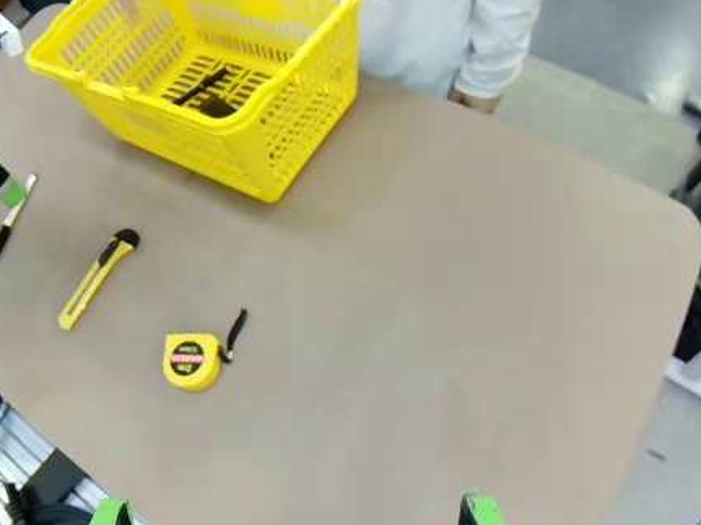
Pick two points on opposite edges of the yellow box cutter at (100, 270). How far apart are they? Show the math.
Real size ≈ 14.4 cm
Opposite edges: (58, 324), (132, 232)
Apparent size = √((132 − 58)² + (324 − 232)²) = 118 px
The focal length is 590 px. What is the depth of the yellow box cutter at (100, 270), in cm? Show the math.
Distance from the camera = focal length × real size ÷ apparent size = 590 × 14.4 ÷ 118 = 72.0 cm
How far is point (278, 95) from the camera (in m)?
0.520
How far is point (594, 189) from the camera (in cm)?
59.4
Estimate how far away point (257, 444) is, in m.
0.579
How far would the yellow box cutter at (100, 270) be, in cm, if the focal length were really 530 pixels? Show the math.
Distance from the camera = focal length × real size ÷ apparent size = 530 × 14.4 ÷ 118 = 64.7 cm
